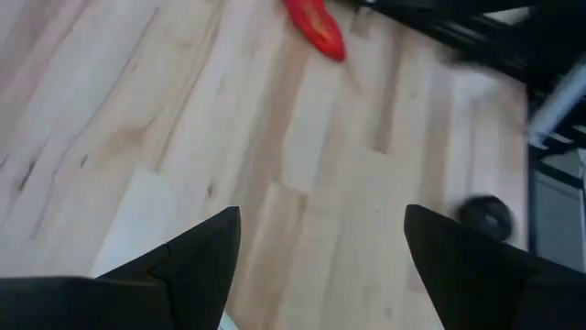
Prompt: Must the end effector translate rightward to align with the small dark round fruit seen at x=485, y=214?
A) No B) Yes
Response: B)

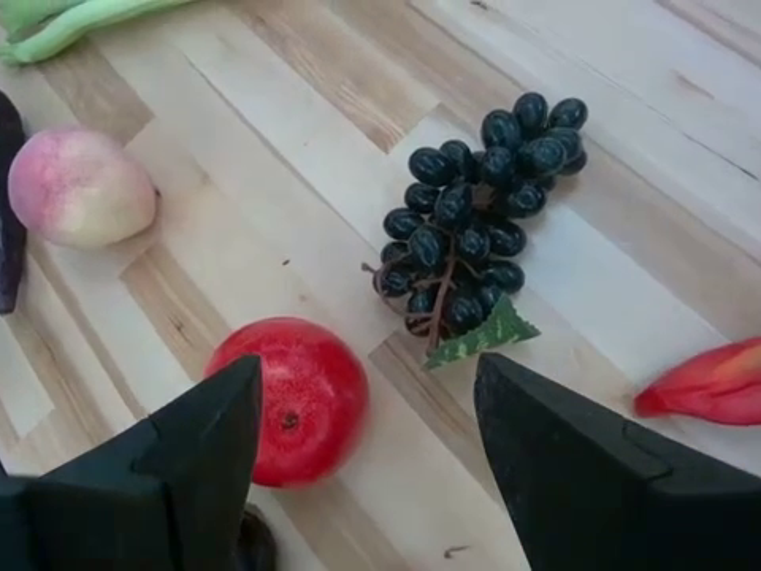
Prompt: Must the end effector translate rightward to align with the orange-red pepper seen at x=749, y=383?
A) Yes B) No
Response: A)

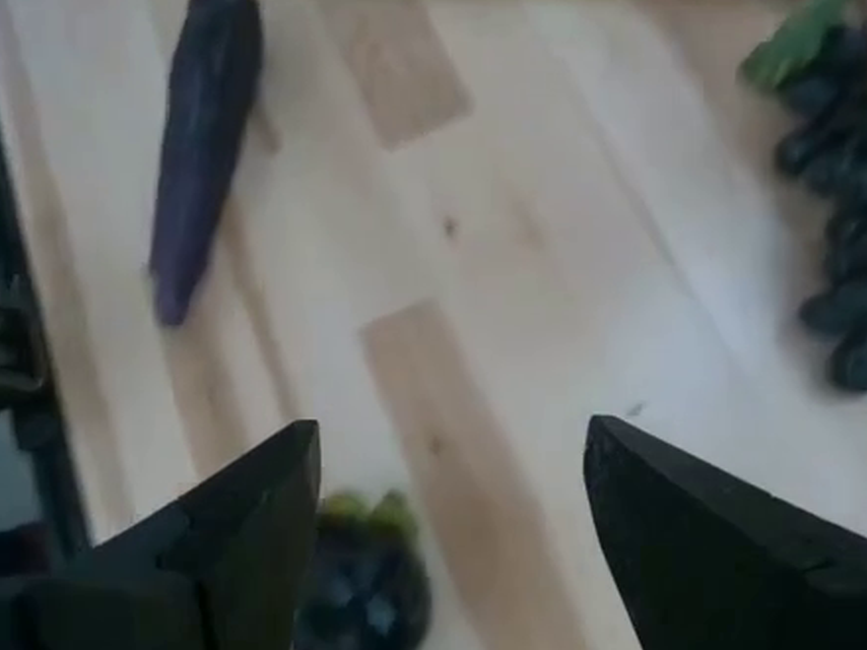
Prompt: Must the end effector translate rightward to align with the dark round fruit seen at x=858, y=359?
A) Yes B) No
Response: A)

